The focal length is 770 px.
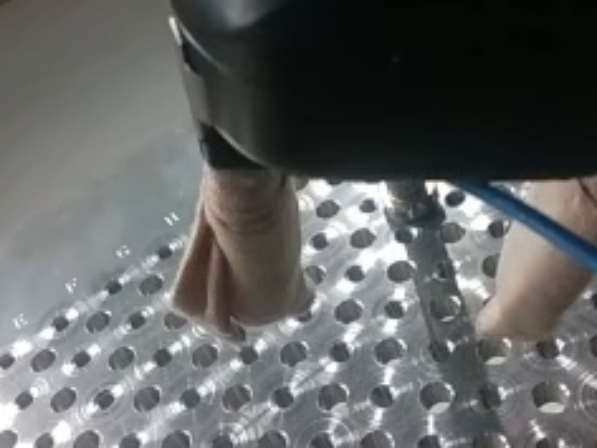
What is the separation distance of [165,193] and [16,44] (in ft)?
6.361

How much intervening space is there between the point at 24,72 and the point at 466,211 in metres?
1.876

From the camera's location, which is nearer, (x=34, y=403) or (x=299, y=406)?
(x=299, y=406)

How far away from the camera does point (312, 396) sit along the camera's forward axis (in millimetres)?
206

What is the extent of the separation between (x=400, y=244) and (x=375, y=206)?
0.065 ft

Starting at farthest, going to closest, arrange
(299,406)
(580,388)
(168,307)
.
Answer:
(168,307)
(299,406)
(580,388)

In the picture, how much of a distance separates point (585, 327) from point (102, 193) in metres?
0.187

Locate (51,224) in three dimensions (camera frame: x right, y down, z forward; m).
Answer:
(-0.092, 0.000, 0.297)

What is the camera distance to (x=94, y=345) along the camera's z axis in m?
0.246

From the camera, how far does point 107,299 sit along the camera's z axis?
25.9cm

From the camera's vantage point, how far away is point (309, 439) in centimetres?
19.7

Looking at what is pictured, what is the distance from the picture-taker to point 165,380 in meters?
0.227

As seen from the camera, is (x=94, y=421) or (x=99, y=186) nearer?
(x=94, y=421)

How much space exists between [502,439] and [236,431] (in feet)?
0.233

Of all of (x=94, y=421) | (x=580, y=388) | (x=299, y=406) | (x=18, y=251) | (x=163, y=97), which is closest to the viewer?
(x=580, y=388)

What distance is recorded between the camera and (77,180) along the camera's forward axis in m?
1.538

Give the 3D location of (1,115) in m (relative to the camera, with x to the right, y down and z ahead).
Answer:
(-0.671, -0.245, 1.823)

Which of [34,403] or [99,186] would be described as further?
[99,186]

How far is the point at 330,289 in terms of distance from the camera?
0.754 ft

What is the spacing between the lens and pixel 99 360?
0.791ft

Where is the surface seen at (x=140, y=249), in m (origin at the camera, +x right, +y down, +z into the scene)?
(-0.054, 0.009, 0.271)

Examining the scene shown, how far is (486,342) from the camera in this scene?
0.198 meters

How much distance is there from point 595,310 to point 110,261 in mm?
162
